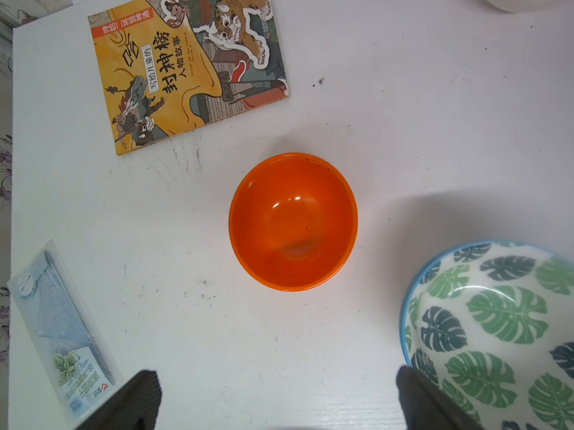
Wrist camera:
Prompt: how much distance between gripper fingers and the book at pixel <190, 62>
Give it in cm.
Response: 35

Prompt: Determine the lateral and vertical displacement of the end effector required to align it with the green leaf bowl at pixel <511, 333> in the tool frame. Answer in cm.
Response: right by 18, down by 7

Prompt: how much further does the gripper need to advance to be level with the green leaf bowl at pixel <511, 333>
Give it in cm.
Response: 9

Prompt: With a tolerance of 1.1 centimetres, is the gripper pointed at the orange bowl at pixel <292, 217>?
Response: No.

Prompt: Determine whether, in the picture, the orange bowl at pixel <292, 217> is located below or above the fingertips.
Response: Above.

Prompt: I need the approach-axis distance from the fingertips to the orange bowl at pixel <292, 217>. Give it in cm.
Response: 19

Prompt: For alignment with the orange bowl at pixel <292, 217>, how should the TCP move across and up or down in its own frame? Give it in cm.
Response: right by 1, down by 2

